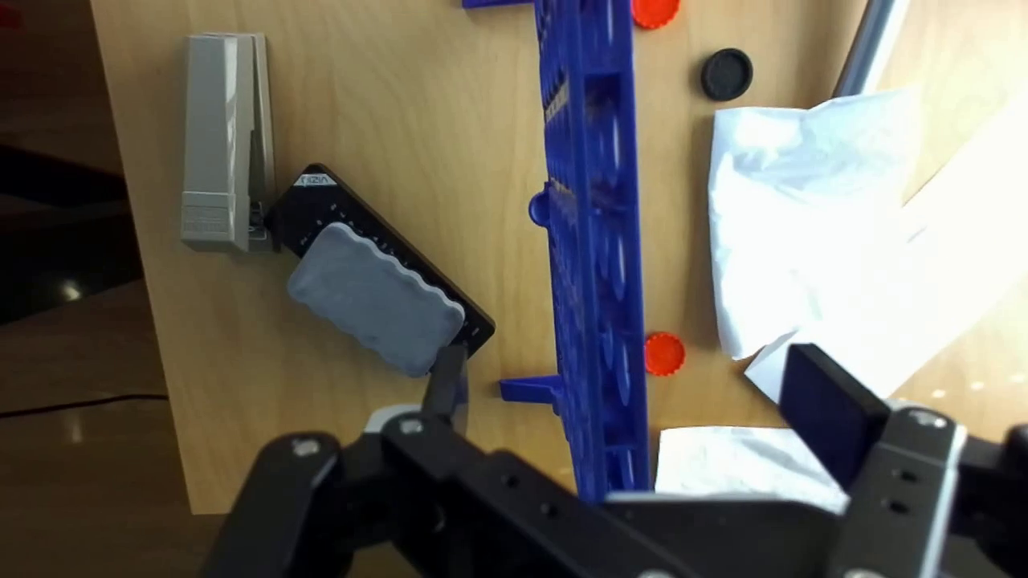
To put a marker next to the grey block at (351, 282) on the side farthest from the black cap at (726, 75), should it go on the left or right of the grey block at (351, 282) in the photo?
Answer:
left
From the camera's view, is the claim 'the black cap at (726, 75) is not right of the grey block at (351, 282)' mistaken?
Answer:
yes
